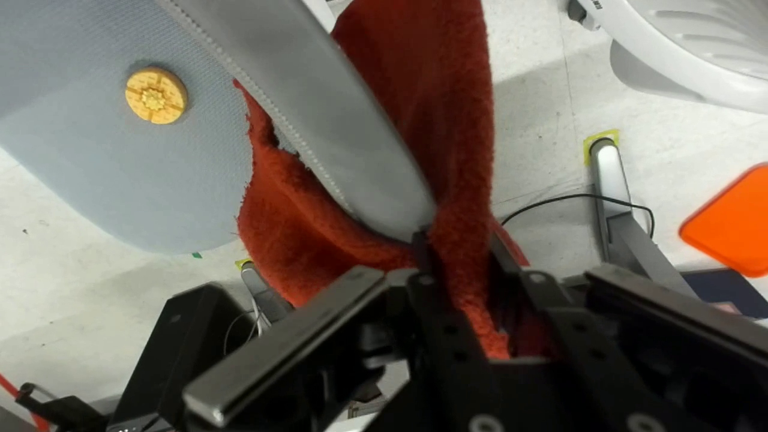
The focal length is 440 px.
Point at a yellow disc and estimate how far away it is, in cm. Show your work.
Location: (156, 95)
Edges: (150, 122), (161, 70)
Size in pixels = √((161 - 150)² + (122 - 70)²) = 53 px
Actual size ≈ 7.3 cm
Depth = focal length · actual size / size in pixels = 440 · 7.3 / 53 = 60.6 cm
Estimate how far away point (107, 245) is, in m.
1.352
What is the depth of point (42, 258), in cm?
137.6
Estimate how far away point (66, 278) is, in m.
1.430
